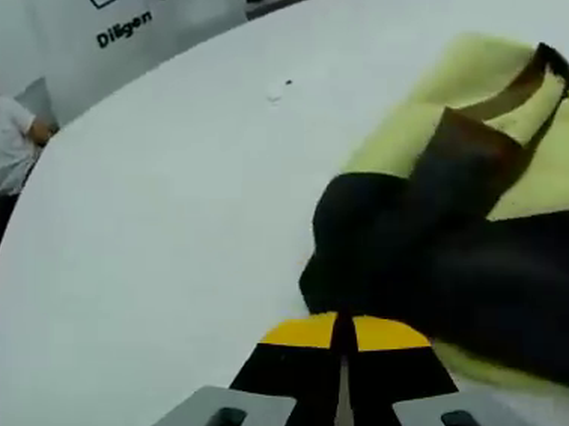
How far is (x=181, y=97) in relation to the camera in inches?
17.11

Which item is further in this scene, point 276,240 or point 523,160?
point 276,240

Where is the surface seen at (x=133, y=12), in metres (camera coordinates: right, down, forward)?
(-1.190, -1.374, 1.811)

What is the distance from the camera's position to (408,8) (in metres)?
0.46

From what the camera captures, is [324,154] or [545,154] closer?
[545,154]

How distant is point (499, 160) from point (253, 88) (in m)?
0.30

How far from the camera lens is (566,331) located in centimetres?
7.5

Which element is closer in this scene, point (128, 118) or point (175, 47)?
point (128, 118)

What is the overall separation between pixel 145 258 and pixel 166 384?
0.09 meters

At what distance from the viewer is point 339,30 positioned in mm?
439

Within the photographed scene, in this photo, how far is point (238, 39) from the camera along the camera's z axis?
0.62m

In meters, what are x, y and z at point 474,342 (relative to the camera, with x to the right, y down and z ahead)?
(0.068, 0.051, 0.097)

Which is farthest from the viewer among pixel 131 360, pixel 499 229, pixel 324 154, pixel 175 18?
pixel 175 18

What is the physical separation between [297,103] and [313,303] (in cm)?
21.1

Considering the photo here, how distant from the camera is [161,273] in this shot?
0.622ft

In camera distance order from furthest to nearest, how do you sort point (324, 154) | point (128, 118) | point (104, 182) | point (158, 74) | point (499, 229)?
point (158, 74) → point (128, 118) → point (104, 182) → point (324, 154) → point (499, 229)

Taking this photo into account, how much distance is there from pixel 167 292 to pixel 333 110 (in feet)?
0.62

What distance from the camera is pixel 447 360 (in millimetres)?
101

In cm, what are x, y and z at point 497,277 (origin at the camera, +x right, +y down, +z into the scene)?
(7.8, 2.7, 9.9)

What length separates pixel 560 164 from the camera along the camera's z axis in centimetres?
11.6

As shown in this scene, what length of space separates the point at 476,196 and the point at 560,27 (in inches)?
15.62

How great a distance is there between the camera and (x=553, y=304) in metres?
0.08

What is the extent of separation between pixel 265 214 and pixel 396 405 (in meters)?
0.15
